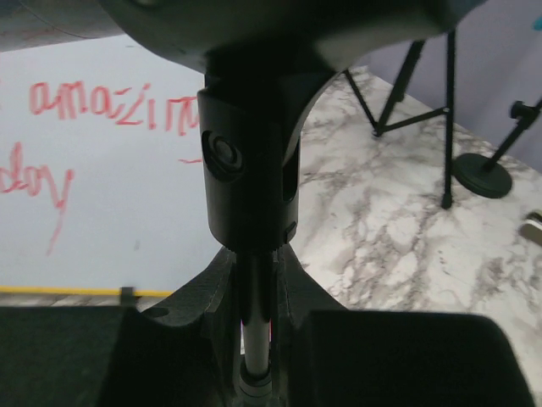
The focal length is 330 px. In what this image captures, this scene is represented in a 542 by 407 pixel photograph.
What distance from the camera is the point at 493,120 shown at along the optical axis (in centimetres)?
72.7

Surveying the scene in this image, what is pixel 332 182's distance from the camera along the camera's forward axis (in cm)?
55.9

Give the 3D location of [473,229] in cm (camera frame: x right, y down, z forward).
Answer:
(32.4, 3.5, 53.3)

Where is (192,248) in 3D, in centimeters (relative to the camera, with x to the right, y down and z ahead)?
(-8.6, 4.3, 35.2)

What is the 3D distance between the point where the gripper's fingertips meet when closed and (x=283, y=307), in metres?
0.073

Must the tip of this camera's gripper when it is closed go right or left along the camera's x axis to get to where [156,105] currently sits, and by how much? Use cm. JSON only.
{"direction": "left", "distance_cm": 10.7}

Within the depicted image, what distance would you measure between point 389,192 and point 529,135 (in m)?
0.380

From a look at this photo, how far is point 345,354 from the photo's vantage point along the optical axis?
0.030 metres

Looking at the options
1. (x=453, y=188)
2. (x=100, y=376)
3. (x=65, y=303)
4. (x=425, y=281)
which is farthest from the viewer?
(x=453, y=188)

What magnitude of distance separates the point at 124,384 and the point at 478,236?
0.597 meters

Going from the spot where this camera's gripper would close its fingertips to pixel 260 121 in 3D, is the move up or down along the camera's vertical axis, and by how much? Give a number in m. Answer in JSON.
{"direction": "up", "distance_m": 0.034}

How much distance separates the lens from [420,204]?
1.814ft

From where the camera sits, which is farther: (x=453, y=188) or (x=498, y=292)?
(x=453, y=188)

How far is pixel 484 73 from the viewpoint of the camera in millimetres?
704

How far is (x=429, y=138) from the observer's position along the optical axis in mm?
696

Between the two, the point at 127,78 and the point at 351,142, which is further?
the point at 351,142

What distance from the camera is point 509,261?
0.498m

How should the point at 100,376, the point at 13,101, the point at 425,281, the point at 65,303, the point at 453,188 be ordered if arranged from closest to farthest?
the point at 100,376, the point at 13,101, the point at 65,303, the point at 425,281, the point at 453,188

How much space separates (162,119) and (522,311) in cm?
51.1

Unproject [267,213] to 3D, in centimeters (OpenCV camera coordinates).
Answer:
(-0.1, 0.1, 7.3)

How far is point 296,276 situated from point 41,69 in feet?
1.095

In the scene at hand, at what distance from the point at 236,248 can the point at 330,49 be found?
0.160 feet

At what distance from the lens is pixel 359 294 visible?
42.3 centimetres

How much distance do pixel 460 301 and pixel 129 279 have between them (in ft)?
1.361

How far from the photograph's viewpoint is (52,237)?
0.333 meters

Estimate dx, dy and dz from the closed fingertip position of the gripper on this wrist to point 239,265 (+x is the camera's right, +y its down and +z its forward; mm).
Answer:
(-3, -2, -51)

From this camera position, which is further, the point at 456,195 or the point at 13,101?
the point at 456,195
